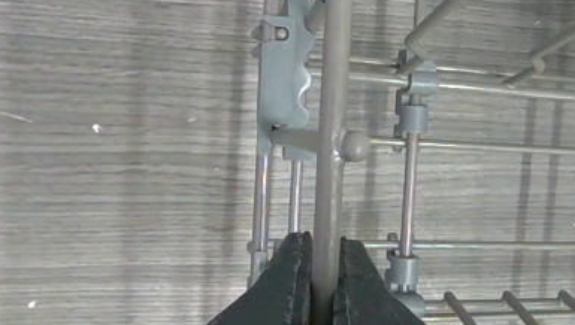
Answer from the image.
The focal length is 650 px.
How far into the scene is the spot at pixel [484, 75], counting from the camera? Answer: That's 284 millimetres.
how much farther is the spot at pixel [475, 184] compared to the spot at pixel [12, 105] Answer: Just about 38 millimetres.
is the camera less than 100 millimetres away from the spot at pixel [302, 207] Answer: No
What's the distance from my viewpoint to the spot at pixel [272, 206]? Answer: The depth is 271 millimetres.
Need depth of the spot at pixel [230, 161] from the camera. Answer: I'd say 266 millimetres.
Based on this photo, what's the distance between the spot at pixel [272, 206] and the spot at pixel [302, 207]? Answer: Close to 13 millimetres.
Report the depth value at the spot at pixel [45, 207]. Answer: The depth is 254 millimetres.
